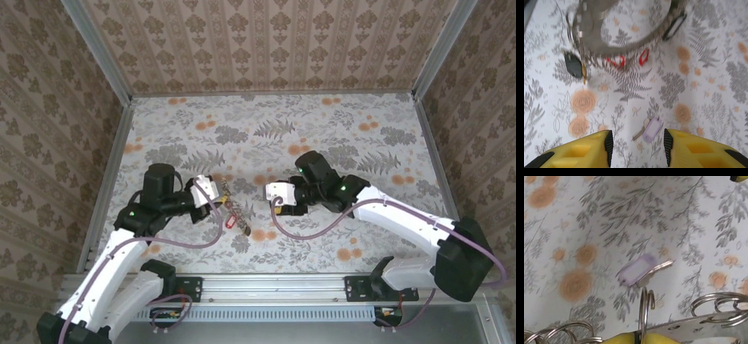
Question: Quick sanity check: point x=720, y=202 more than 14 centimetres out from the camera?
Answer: yes

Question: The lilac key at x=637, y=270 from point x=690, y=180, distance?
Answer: 14.9 centimetres or so.

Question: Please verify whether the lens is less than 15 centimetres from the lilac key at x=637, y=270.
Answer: no

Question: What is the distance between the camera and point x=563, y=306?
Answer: Somewhere near 33.1 centimetres.

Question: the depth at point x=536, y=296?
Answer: 34.6 centimetres from the camera.

